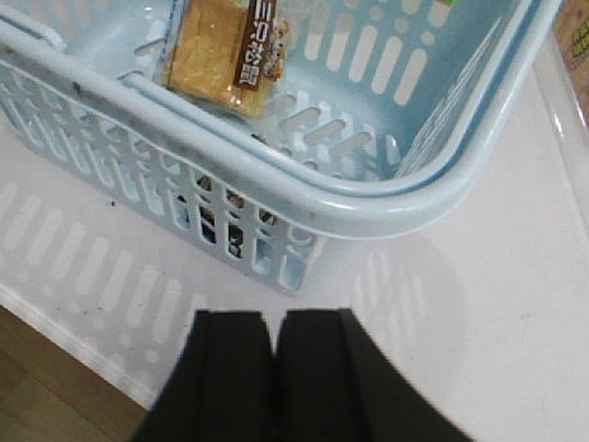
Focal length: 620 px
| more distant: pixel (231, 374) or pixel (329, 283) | pixel (329, 283) |
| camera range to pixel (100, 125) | 32 cm |
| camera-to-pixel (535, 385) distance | 41 cm |
